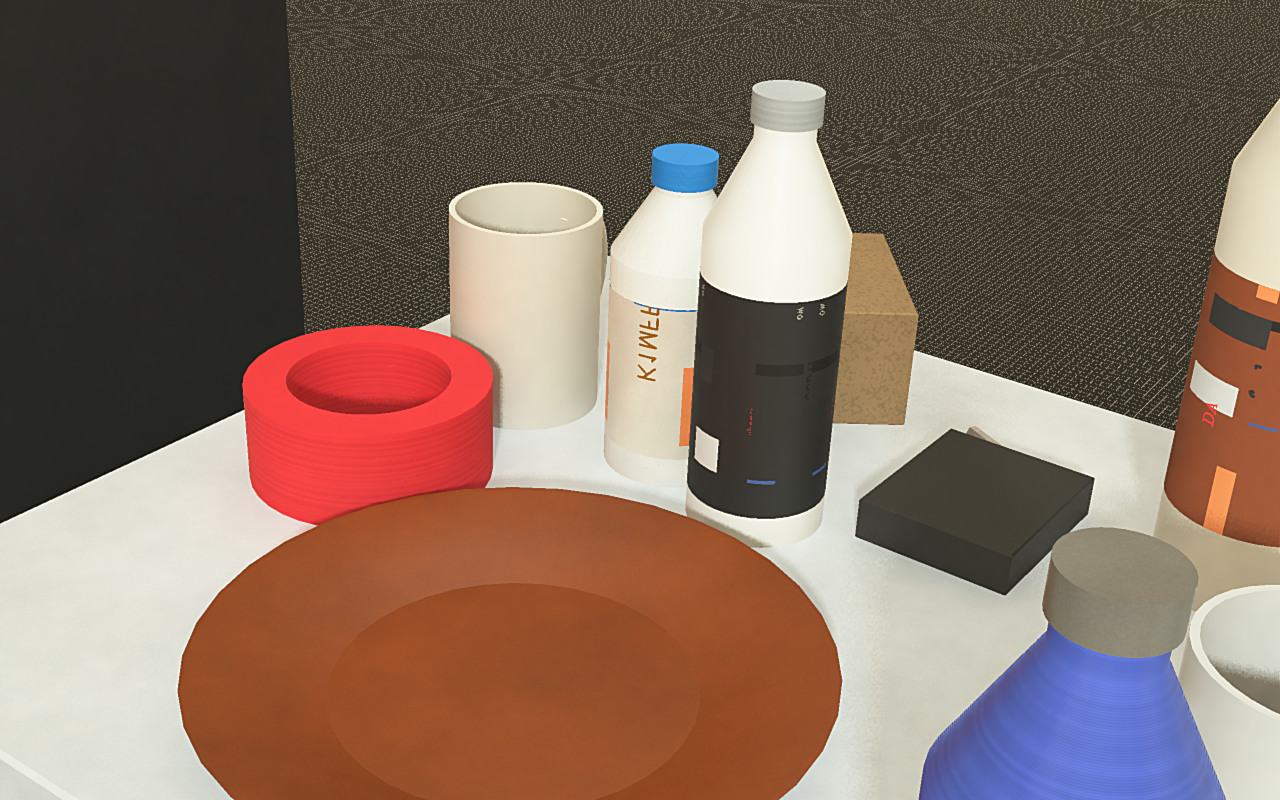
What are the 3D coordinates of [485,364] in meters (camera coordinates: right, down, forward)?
(-0.073, -0.017, 0.775)

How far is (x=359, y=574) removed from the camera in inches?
26.66

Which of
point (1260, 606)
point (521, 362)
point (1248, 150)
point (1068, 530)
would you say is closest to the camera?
point (1260, 606)

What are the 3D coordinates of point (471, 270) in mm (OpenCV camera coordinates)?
(-81, -63, 789)

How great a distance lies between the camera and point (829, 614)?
68.5 cm

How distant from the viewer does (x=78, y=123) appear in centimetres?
102.6

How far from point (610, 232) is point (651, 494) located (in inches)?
83.04

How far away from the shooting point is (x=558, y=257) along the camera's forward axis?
78.2 cm

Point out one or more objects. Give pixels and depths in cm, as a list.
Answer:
- plate (510, 658): 64.2 cm

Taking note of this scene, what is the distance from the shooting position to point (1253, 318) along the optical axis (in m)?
0.639

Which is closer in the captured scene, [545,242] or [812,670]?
[812,670]

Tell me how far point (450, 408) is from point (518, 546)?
0.243ft

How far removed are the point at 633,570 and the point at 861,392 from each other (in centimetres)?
19.6

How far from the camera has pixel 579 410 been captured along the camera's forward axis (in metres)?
0.830

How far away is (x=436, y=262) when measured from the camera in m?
2.696

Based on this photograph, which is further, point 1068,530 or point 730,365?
point 1068,530

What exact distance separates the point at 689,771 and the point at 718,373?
18.8cm

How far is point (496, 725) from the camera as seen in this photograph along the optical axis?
1.983 feet
